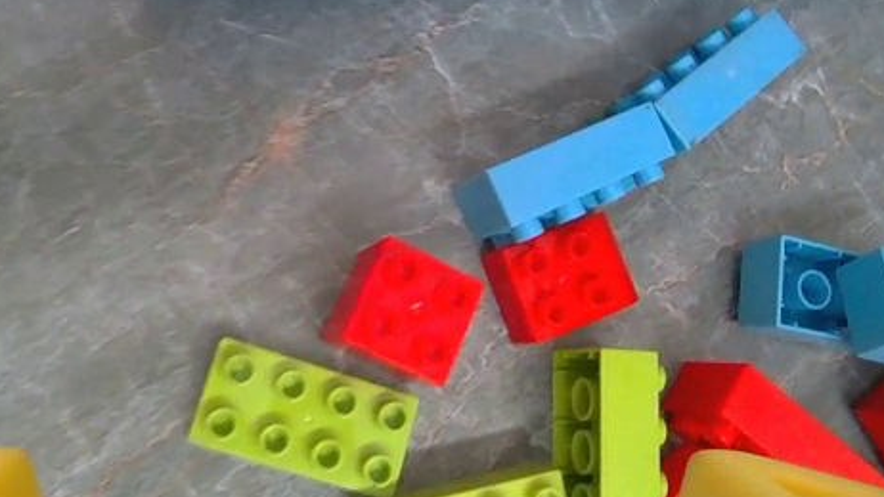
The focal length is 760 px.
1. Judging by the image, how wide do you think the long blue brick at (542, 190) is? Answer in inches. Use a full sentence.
From the image, the width of the long blue brick at (542, 190) is estimated at 1.0 inches.
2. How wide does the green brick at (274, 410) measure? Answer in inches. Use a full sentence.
The width of the green brick at (274, 410) is 1.2 inches.
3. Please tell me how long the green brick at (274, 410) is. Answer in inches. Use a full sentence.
The maximum extent of the green brick at (274, 410) is roughly 2.5 inches.
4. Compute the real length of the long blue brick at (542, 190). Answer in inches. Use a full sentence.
In the real world, the longest dimension of the long blue brick at (542, 190) is about 2.8 inches.
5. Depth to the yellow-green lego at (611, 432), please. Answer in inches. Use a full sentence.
The yellow-green lego at (611, 432) appears at a camera distance of 8.6 inches.
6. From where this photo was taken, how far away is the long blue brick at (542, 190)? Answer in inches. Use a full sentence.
The depth at the long blue brick at (542, 190) is 9.0 inches.
